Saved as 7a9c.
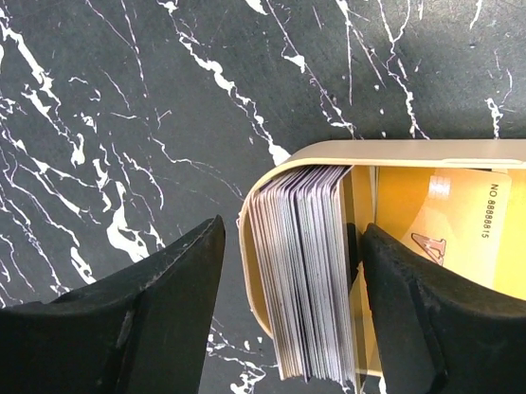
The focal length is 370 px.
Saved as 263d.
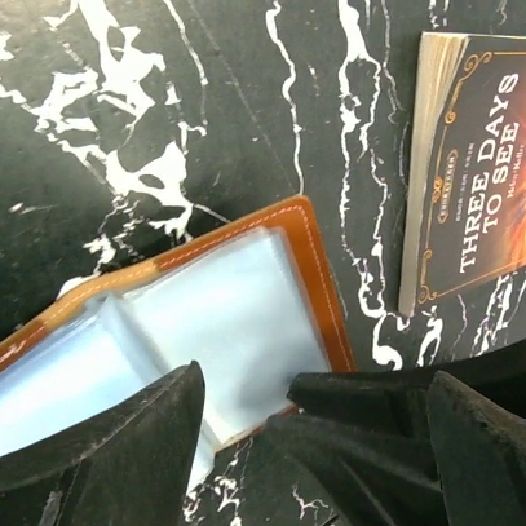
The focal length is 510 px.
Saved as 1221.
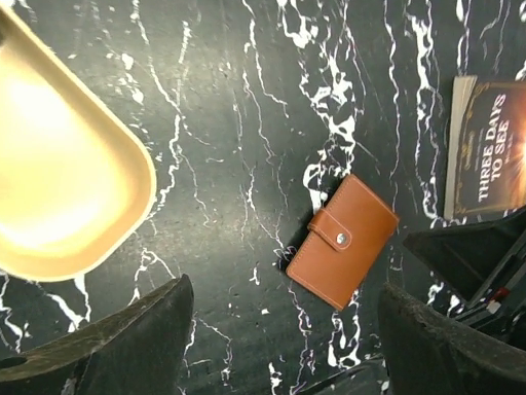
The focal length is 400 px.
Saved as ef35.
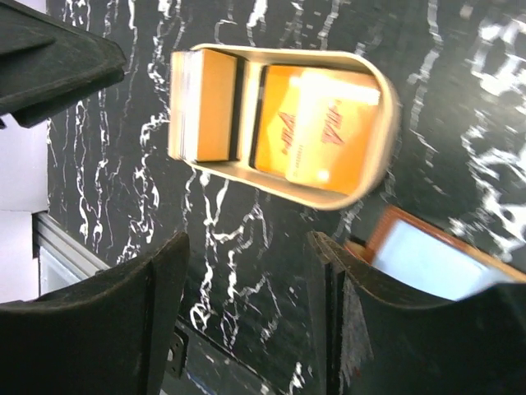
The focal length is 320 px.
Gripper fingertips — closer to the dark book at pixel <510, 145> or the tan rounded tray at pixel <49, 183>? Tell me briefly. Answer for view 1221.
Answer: The nearer one: the tan rounded tray.
